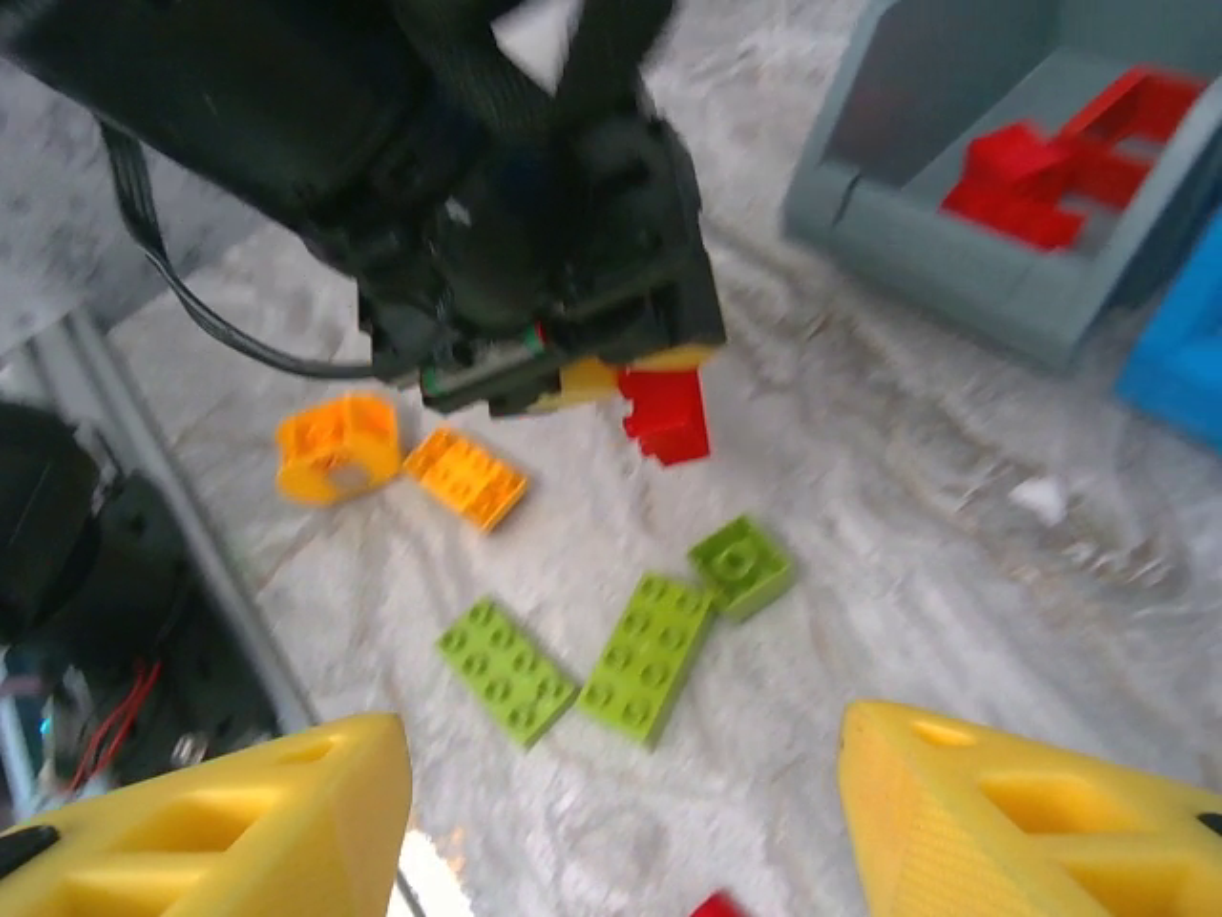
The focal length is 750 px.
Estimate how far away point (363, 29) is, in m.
0.12
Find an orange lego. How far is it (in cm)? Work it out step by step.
Position in the image: (455, 469)
Opposite edges: (446, 504), (483, 449)
Apparent size = sqrt((483 - 446)^2 + (504 - 449)^2) = 66 px
Physical size ≈ 3.2 cm
Distance from the camera = focal length * physical size / apparent size = 750 * 3.2 / 66 = 36.4 cm
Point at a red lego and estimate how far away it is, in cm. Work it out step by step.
Position in the image: (669, 428)
Opposite edges: (624, 420), (702, 412)
Apparent size = sqrt((702 - 624)^2 + (420 - 412)^2) = 78 px
Physical size ≈ 2.7 cm
Distance from the camera = focal length * physical size / apparent size = 750 * 2.7 / 78 = 26.0 cm
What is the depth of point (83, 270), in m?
0.55
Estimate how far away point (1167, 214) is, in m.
0.28
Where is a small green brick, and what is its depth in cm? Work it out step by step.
Position in the image: (520, 686)
Opposite edges: (479, 697), (533, 643)
Apparent size = sqrt((533 - 479)^2 + (697 - 643)^2) = 76 px
Physical size ≈ 3.1 cm
Distance from the camera = focal length * physical size / apparent size = 750 * 3.1 / 76 = 30.6 cm
